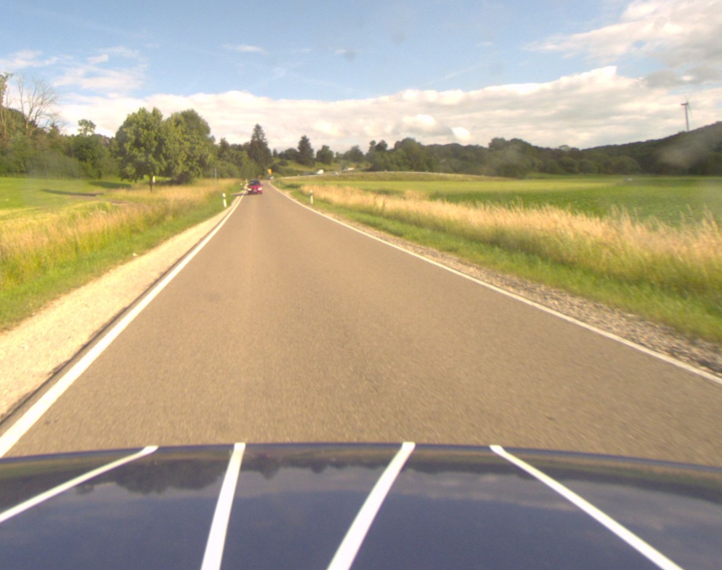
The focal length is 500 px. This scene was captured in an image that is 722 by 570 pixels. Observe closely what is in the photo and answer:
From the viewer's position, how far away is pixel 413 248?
13683 millimetres

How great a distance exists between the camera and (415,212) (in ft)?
63.2

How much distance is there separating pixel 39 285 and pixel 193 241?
7296mm

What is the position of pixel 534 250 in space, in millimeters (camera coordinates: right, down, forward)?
(3412, -793, 11647)

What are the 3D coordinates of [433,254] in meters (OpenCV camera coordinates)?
(1.54, -0.78, 12.62)

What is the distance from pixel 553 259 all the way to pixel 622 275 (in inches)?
75.1

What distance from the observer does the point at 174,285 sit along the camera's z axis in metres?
8.40

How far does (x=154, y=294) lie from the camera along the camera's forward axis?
25.2ft

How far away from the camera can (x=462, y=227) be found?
52.7 ft

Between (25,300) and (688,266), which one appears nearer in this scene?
(25,300)

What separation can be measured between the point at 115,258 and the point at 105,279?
2139mm

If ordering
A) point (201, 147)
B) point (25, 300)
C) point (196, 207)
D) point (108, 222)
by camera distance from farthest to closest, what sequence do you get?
point (201, 147) > point (196, 207) > point (108, 222) > point (25, 300)

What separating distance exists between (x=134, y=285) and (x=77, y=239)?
17.2 ft

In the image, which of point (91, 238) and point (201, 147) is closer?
point (91, 238)

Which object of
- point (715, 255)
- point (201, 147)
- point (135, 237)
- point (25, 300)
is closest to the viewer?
point (25, 300)

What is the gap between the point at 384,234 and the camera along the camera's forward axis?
16.8 metres

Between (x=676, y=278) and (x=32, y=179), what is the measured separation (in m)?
78.6

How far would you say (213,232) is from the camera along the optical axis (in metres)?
18.1

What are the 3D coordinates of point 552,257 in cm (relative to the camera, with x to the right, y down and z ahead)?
(352, -61, 1093)

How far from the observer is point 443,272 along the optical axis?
33.0 ft

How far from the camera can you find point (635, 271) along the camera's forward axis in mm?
9187

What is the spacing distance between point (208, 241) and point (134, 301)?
7.83 meters

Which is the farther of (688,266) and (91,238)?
(91,238)
